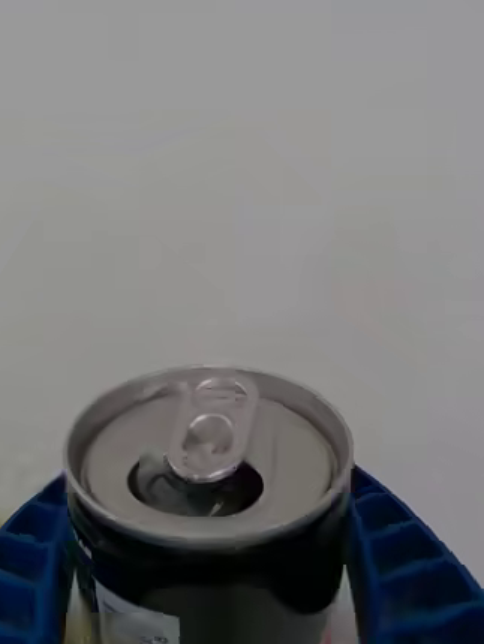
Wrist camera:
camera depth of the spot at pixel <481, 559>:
0.251 m
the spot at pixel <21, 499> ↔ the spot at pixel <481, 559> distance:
0.219 m
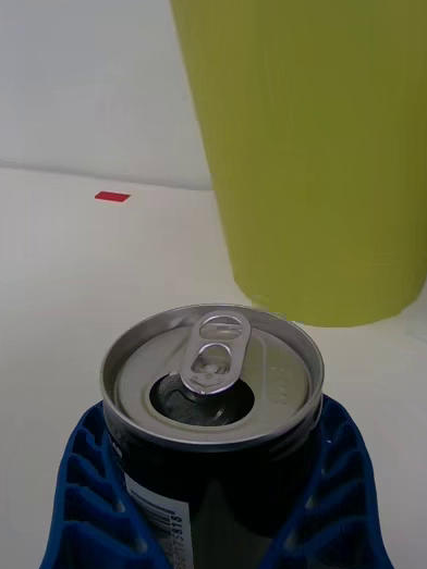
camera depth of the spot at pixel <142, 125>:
0.470 m
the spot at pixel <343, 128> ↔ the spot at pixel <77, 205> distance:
0.369 m
